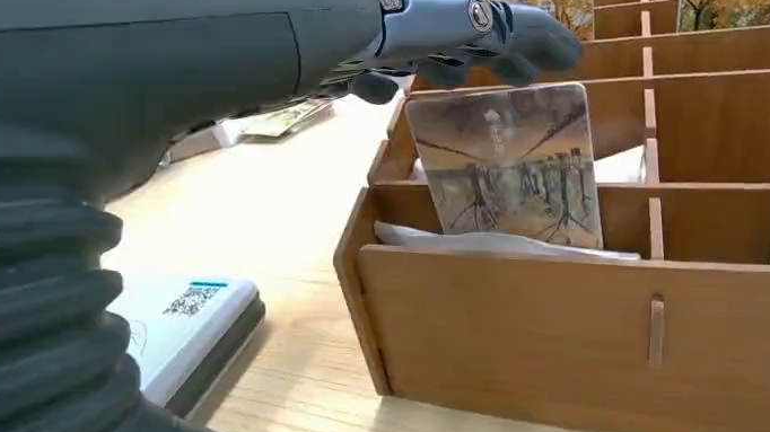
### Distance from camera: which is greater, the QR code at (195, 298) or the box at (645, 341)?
QR code

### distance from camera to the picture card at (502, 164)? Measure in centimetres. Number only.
15

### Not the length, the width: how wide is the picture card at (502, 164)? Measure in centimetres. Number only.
5

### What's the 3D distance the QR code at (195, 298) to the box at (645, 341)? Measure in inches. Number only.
8

